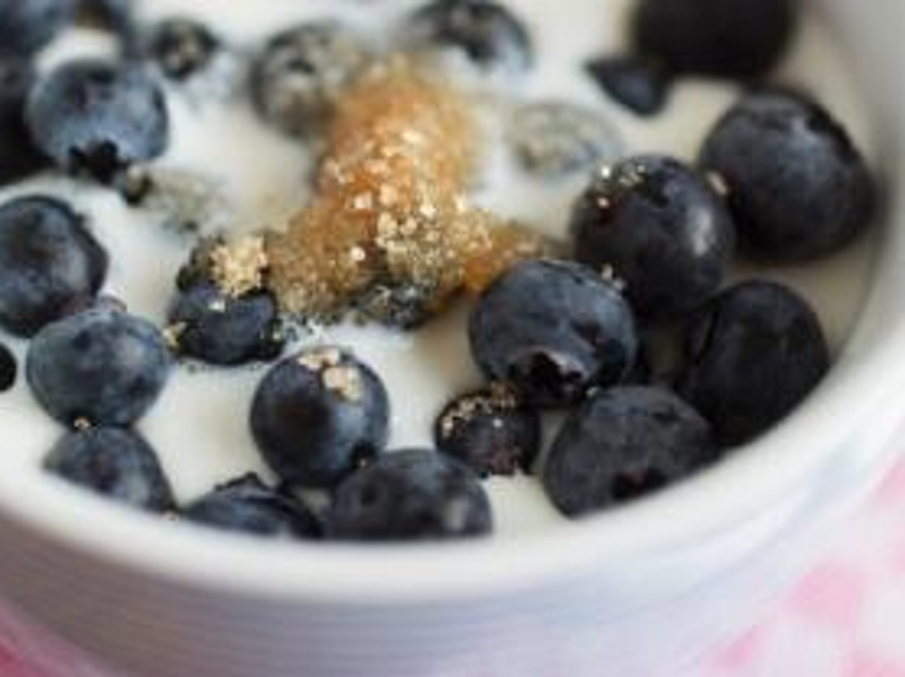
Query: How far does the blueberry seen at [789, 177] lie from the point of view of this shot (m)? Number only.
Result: 0.290
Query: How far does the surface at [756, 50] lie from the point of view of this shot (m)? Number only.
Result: 0.314
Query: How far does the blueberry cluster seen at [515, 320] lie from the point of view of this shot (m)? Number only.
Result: 0.274
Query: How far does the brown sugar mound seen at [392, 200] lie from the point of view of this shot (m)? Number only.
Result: 0.283
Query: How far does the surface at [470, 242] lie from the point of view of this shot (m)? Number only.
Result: 0.284
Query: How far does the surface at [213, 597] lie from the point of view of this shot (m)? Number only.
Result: 0.244
